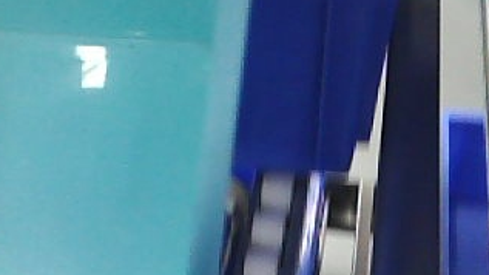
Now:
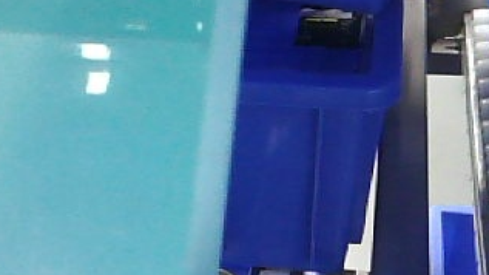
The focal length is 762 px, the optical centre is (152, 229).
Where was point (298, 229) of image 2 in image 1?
[303, 130]
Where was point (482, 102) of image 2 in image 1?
out of view
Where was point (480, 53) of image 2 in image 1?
out of view
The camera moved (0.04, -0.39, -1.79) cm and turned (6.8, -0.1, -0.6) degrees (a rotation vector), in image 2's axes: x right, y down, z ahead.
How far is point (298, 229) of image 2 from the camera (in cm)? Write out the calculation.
Match in image 1: (303, 130)
Lens distortion: small
Without the rotation = (303, 130) rotated by (-6.8, 0.1, 0.6) degrees = (304, 223)
Parallax in x = 304 − 298 = 6 px, too small to triangulate
Estimated depth ≈ 53.6 cm
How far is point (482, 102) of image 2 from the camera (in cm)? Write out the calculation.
Match in image 1: out of view, so can't triangulate
Estimated depth ≈ 76.7 cm
